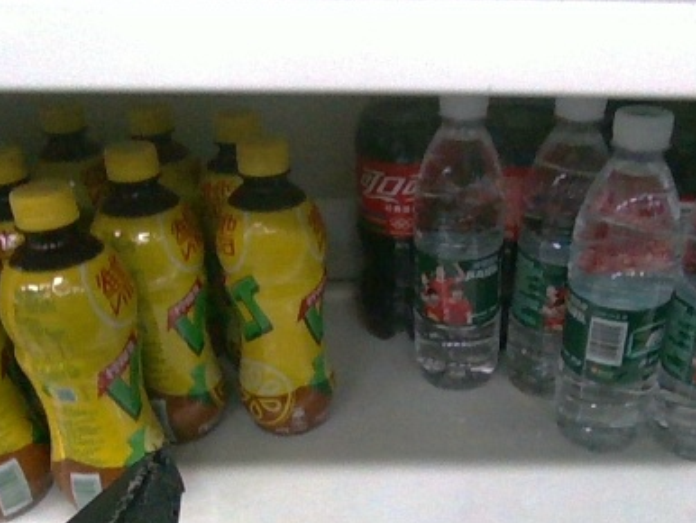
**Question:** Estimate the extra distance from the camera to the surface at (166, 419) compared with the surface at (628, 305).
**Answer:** 68 millimetres

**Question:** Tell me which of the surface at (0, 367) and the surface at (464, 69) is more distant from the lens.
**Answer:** The surface at (0, 367)

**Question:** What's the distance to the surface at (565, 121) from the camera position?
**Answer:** 461 millimetres

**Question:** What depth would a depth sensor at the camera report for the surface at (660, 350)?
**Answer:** 449 millimetres

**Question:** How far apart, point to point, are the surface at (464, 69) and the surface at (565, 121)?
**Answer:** 253 millimetres

